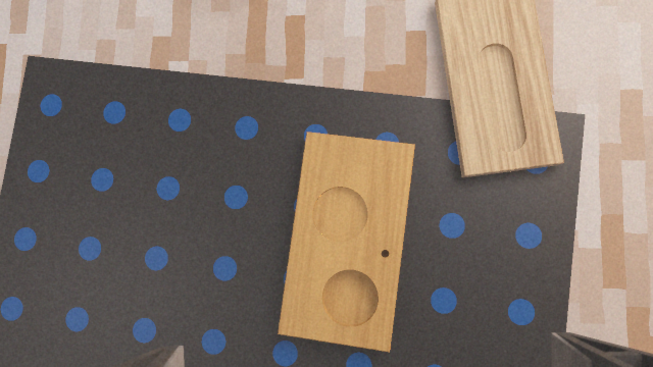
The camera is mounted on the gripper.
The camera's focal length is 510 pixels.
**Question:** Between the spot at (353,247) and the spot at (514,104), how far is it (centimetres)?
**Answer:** 13.9 cm

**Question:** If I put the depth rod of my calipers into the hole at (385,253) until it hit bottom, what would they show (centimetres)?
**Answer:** 0.9 cm

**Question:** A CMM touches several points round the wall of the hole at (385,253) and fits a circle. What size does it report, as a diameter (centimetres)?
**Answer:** 0.5 cm

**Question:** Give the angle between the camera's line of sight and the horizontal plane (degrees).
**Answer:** 82 deg

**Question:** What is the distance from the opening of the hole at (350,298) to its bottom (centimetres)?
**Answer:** 0.9 cm

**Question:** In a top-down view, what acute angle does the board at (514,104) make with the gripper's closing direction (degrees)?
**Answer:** 85 deg

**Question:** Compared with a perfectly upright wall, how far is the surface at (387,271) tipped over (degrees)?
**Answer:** 90 deg

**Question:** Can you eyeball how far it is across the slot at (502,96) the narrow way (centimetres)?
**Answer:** 2.2 cm

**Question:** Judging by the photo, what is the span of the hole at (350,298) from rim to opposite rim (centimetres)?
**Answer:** 3.5 cm

